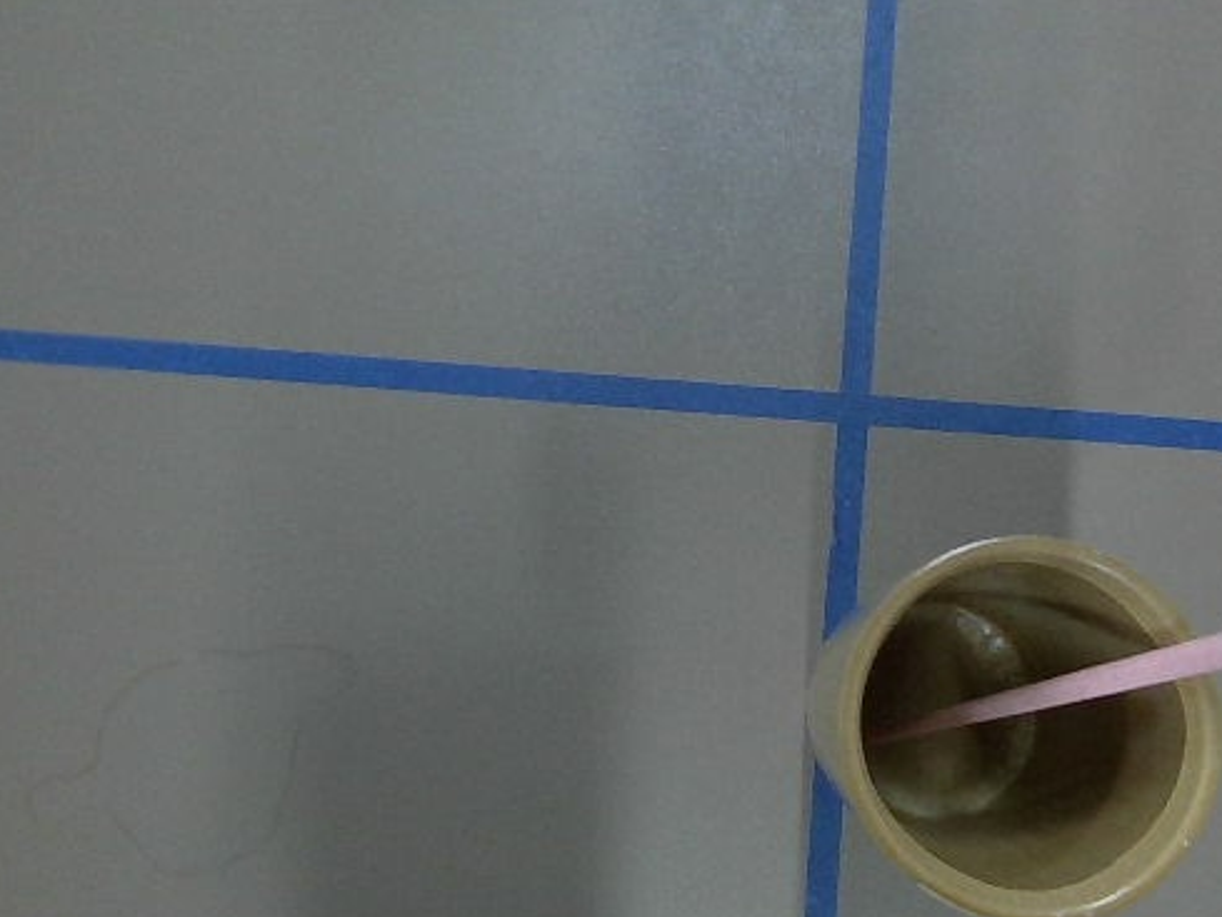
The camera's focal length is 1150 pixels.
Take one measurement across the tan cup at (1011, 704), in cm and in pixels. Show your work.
Actual size ~ 8.1 cm
Endpoints: (920, 571), (1141, 895)
Apparent size = sqrt((1141 - 920)**2 + (895 - 571)**2) = 392 px
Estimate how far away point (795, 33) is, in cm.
38.7
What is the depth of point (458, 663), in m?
0.37
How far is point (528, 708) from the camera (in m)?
0.37
